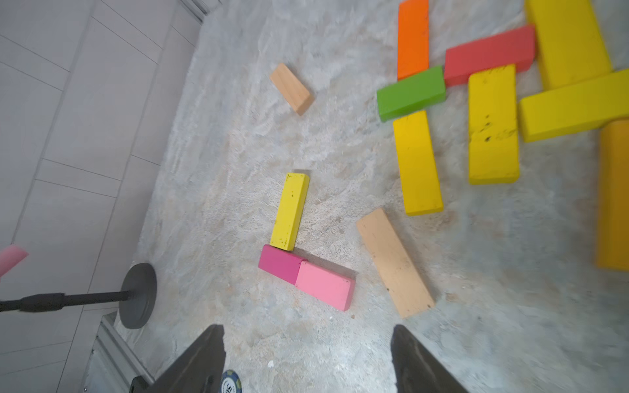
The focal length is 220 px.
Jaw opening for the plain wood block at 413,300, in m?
Just about 0.030 m.

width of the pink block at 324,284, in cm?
I'd say 3.0 cm.

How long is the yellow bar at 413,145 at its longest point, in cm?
Somewhere around 9.1 cm.

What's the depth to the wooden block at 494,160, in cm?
Around 17.4 cm.

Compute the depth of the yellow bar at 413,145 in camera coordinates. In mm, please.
208 mm or so.

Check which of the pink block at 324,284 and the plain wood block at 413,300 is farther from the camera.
Farther: the pink block

